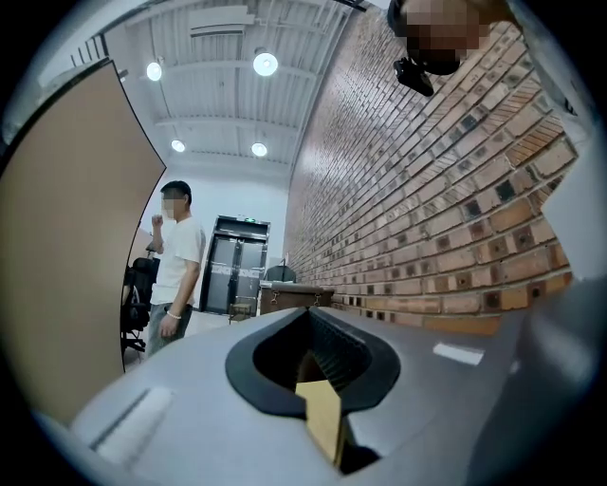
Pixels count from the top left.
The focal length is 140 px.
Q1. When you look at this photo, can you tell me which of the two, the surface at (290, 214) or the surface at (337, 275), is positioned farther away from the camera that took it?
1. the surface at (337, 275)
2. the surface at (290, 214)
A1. 2.

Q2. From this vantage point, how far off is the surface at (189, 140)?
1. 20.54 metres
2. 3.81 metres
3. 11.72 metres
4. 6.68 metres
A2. 2.

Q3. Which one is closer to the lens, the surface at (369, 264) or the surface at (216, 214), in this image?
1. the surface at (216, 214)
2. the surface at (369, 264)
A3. 2.

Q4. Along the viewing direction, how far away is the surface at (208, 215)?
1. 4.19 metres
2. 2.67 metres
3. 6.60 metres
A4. 1.

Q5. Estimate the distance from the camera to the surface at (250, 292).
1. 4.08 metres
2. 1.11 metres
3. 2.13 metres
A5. 1.

